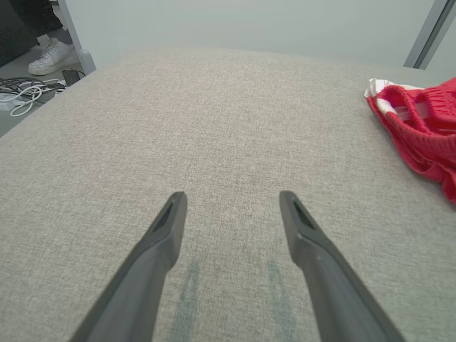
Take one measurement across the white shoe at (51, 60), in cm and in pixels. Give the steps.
True span: about 13.4 cm
Endpoints: (46, 45), (55, 70)
Span in pixels = sqrt((55 - 46)^2 + (70 - 45)^2) = 27 px
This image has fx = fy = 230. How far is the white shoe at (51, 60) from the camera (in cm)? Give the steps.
Depth = focal length * true span / span in pixels = 230 * 13.4 / 27 = 114.1 cm
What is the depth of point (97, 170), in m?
0.185
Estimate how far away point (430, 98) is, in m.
0.190
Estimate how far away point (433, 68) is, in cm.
61.5
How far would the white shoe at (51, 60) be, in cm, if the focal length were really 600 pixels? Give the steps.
Depth = focal length * true span / span in pixels = 600 * 13.4 / 27 = 297.8 cm
